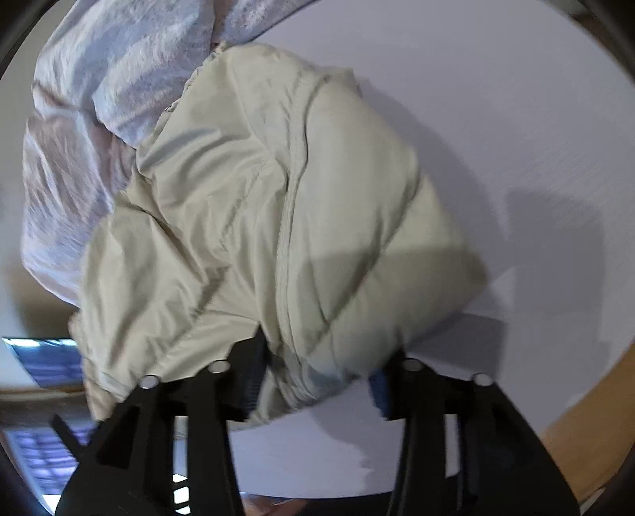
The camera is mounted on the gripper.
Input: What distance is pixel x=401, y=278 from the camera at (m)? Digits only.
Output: 0.082
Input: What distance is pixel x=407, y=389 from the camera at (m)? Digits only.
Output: 0.064
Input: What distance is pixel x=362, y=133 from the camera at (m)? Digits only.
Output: 0.085
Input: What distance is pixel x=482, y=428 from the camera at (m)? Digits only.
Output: 0.045
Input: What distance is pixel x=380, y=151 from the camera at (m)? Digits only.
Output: 0.084
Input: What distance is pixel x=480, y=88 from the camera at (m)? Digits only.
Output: 0.125
